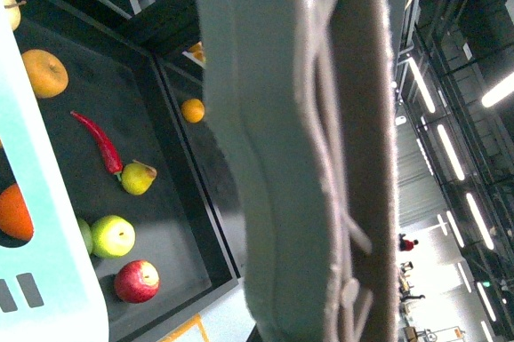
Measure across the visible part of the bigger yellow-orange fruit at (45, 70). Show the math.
Real size ≈ 8.1 cm
Edge pixels: (39, 50), (54, 95)
Apparent size = √((54 − 39)² + (95 − 50)²) = 47 px
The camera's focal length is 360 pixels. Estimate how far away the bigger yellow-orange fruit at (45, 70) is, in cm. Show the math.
Depth = focal length × real size / apparent size = 360 × 8.1 / 47 = 62.0 cm
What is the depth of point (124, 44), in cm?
90.7
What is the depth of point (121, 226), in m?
0.649
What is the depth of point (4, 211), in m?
0.475
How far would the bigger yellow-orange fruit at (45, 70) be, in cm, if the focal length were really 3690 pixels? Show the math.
Depth = focal length × real size / apparent size = 3690 × 8.1 / 47 = 635.9 cm
